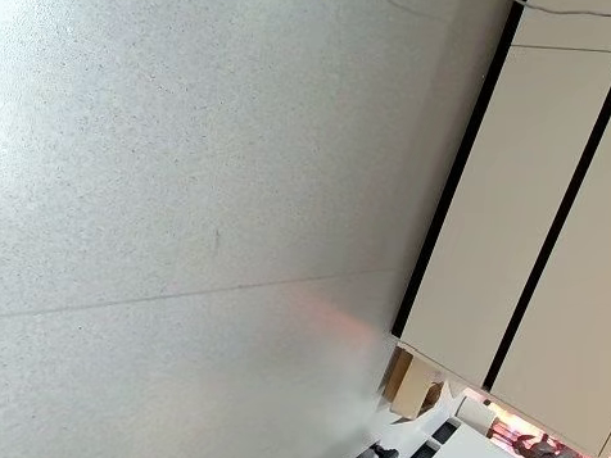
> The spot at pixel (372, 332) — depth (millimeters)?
approximately 1043 mm
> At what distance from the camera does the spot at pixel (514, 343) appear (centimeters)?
approximately 98.1 cm
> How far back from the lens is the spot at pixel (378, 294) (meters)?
approximately 1.011 m
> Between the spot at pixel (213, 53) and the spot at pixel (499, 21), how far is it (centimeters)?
approximately 96.4 cm
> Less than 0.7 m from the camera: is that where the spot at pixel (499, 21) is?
nope
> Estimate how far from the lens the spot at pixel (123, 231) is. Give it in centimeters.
approximately 45.8 cm
